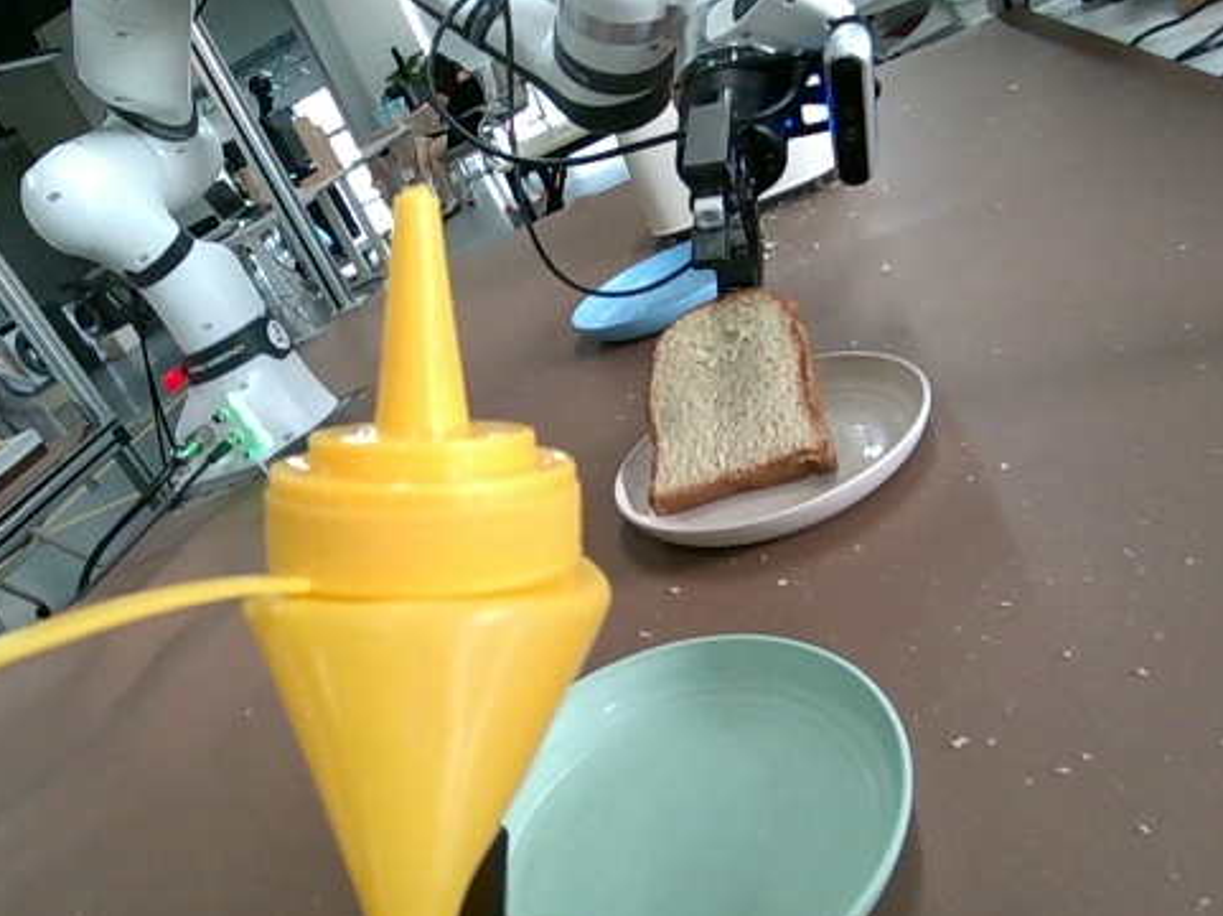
If the slice at pixel [736, 410] and the yellow squeeze bottle at pixel [425, 662] were accidentally swapped, on which side of the slice at pixel [736, 410] would the yellow squeeze bottle at pixel [425, 662] then be, left or right?
Right.
Which direction should a lid resting on the slice at pixel [736, 410] be shifted in the image to cover the yellow squeeze bottle at pixel [425, 662] instead, right or left?
Left.
Suppose the photo is turned upside down. Does the slice at pixel [736, 410] end up nearer the top than the yellow squeeze bottle at pixel [425, 662]?
No.
